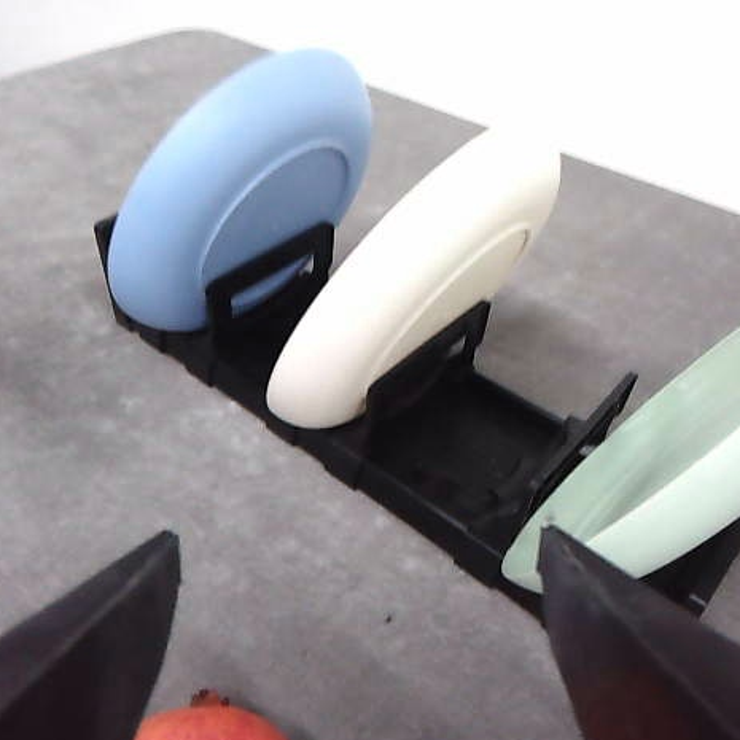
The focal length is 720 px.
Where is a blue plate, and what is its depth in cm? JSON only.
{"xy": [261, 163], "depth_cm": 36.3}
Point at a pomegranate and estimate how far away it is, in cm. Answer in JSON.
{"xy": [212, 731], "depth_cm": 24.5}
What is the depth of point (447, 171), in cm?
29.2
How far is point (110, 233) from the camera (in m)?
0.446
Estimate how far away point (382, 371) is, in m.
0.356
